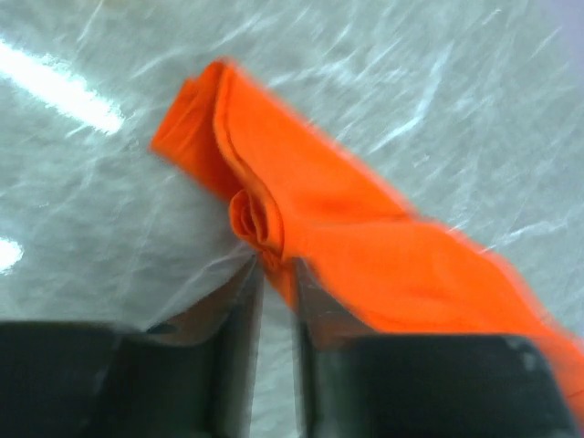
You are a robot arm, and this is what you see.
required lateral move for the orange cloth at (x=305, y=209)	Right.
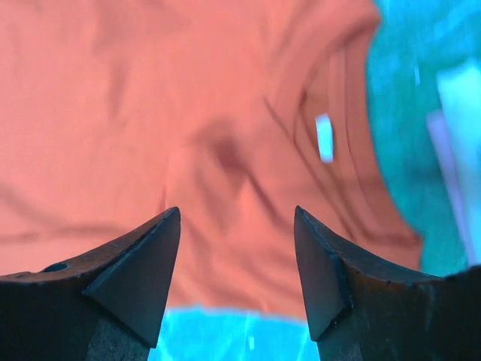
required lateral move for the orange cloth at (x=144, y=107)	Left.
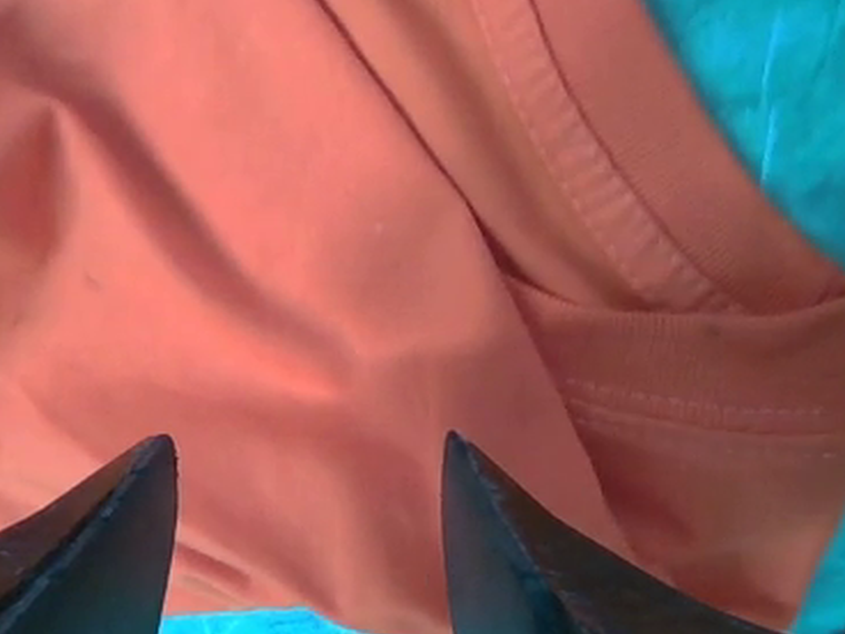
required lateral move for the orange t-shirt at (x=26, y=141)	Left.
